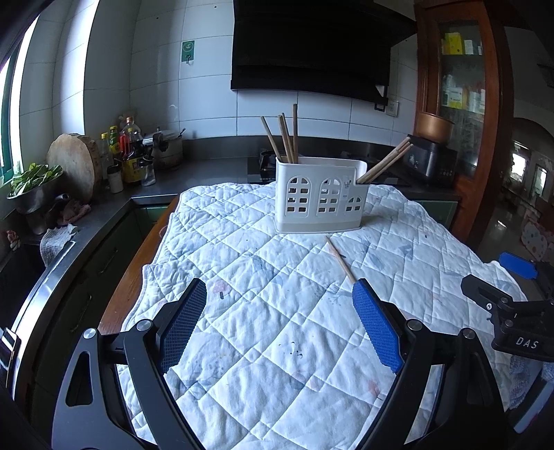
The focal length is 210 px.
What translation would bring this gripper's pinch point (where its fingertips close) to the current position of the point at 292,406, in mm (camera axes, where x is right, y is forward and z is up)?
(13, 23, -146)

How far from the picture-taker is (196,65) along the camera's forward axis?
849mm

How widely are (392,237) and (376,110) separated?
1055mm

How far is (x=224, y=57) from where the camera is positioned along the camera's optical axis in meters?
0.85

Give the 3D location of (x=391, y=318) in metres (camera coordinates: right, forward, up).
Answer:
(0.046, 0.072, -0.039)

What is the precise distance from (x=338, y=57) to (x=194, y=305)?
123.7 cm

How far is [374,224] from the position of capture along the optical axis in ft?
1.57

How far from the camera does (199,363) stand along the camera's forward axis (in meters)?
0.19

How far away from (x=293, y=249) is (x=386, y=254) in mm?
185

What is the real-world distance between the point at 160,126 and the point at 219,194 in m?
0.79

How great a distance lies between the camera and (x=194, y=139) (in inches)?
40.89

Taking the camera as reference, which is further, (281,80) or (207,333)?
(281,80)

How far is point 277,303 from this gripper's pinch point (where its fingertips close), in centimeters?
16.3

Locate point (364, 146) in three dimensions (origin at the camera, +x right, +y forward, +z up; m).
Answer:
(0.523, 1.187, 0.480)

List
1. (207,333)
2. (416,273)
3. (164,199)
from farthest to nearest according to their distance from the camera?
(164,199) > (416,273) > (207,333)

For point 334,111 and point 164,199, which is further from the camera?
point 334,111

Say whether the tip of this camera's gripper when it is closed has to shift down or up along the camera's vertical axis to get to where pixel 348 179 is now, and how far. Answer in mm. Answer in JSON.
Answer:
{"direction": "up", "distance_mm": 120}

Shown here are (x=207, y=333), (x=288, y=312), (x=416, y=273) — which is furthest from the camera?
(x=416, y=273)

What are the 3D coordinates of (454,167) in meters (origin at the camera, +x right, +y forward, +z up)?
(0.934, 0.823, 0.299)

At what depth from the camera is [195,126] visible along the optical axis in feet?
3.37

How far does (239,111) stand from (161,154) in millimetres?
472

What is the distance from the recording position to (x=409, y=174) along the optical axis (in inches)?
40.52

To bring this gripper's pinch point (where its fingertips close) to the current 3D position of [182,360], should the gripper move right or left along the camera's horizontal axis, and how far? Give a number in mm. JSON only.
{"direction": "left", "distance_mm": 110}

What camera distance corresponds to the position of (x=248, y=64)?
0.83 meters

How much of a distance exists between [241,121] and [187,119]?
0.31 metres

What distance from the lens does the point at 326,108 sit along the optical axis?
107.5 cm

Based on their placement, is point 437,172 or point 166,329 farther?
point 437,172
